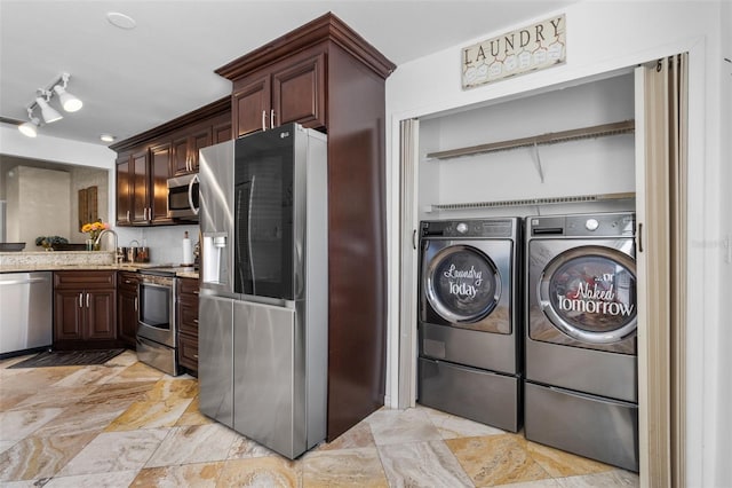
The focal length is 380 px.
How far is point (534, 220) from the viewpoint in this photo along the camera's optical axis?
7.14ft

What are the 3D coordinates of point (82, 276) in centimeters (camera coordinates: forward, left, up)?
(401, 299, -34)

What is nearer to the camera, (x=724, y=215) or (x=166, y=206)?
(x=724, y=215)

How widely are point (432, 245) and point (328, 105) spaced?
1115 mm

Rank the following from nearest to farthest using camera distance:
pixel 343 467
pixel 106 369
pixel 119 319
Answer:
pixel 343 467 → pixel 106 369 → pixel 119 319

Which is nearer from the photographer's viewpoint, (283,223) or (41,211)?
(283,223)

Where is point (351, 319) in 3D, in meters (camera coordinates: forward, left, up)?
(2.31, 0.09, -0.46)

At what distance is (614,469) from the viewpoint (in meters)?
1.92

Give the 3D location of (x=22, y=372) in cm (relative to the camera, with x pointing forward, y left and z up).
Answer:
(334, 303, -113)

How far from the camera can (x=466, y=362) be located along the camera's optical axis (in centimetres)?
243

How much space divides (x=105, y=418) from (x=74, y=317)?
210 centimetres

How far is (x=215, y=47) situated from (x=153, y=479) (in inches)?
95.1

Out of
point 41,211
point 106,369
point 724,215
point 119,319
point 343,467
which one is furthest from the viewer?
point 41,211

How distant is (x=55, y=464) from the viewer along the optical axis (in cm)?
196

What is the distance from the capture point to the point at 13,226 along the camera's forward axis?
569 cm

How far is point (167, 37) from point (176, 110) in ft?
4.58

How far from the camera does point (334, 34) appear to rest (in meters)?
2.11

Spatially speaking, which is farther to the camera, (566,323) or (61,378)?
(61,378)

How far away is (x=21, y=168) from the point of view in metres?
5.63

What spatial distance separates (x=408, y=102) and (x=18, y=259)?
4673 millimetres

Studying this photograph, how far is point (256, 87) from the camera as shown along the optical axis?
2.49m

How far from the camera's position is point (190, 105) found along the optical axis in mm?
3414

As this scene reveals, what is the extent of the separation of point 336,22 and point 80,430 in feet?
9.29
